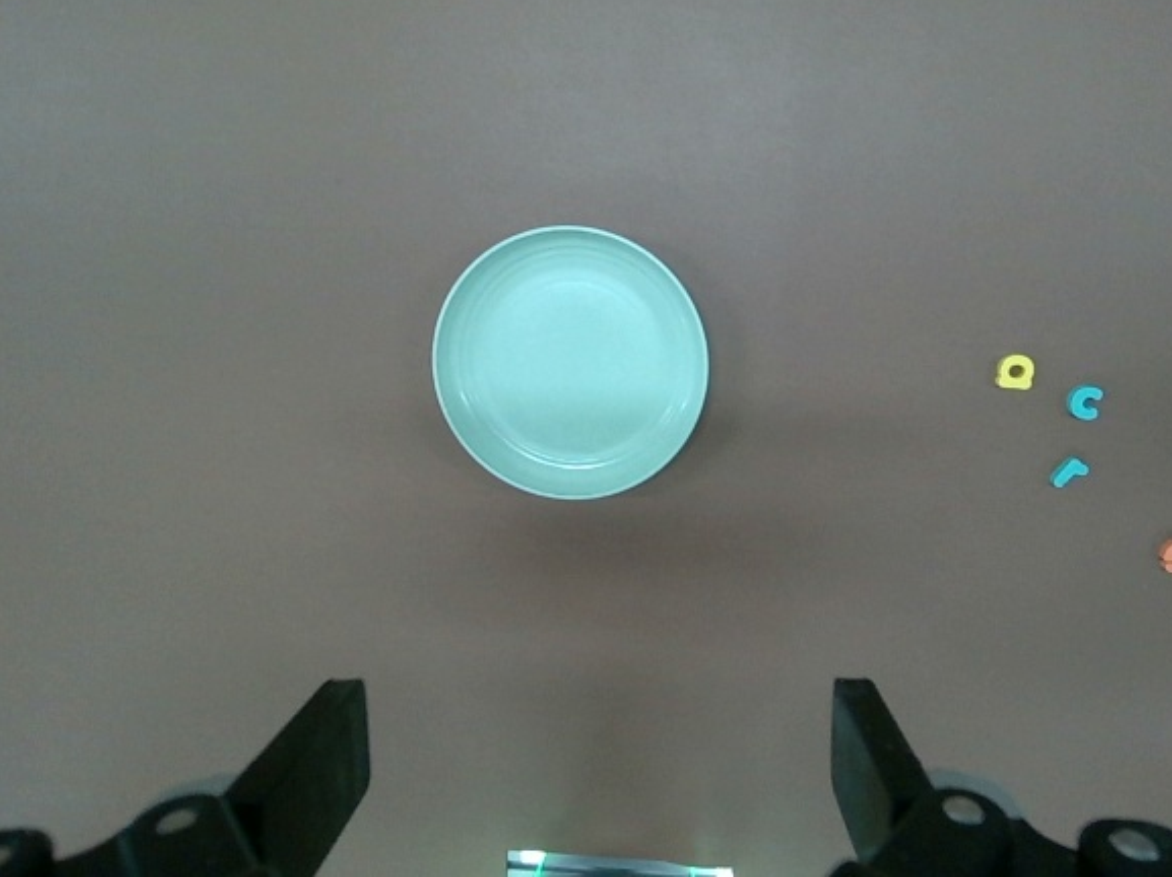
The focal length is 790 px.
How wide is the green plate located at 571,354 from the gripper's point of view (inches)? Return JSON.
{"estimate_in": 7.8}

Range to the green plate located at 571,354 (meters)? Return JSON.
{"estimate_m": 0.583}

